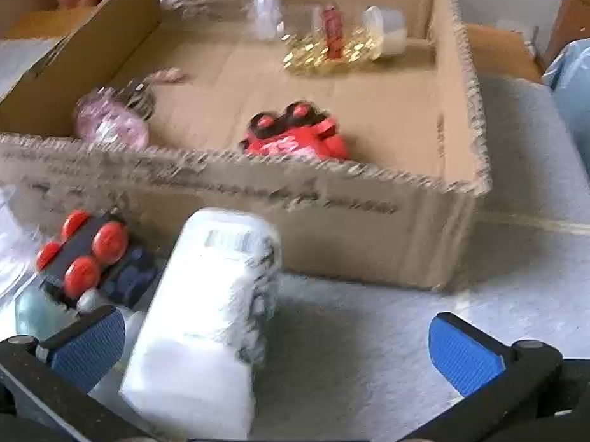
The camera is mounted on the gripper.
Is the 23 mm finger gap too small to fit the milky plastic bottle at [197, 353]?

Yep.

Which way does the box at [384, 218] need to move, left or right, to be horizontally centred in the photo?

Left.

which direction does the box at [384, 218] need to be dragged to reach the milky plastic bottle at [197, 353], right or left?

Left.

quick one: in the image, would the box at [384, 218] go down or up to get to the milky plastic bottle at [197, 353]?

Down.

